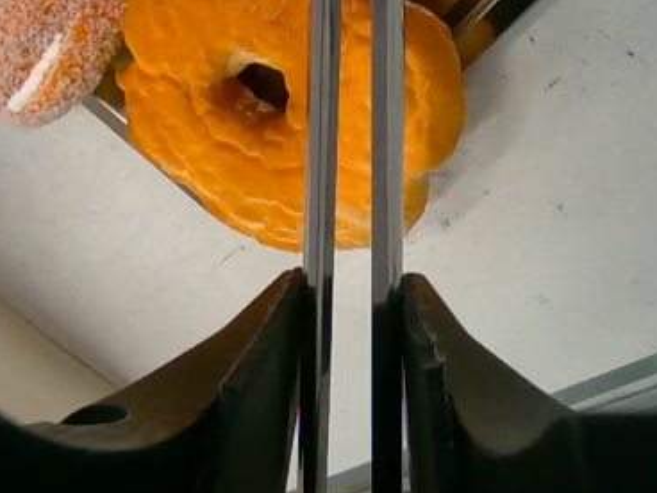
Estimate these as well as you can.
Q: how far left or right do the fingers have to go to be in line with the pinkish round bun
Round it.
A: 0.13 m left
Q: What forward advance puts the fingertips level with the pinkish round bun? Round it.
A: 0.13 m
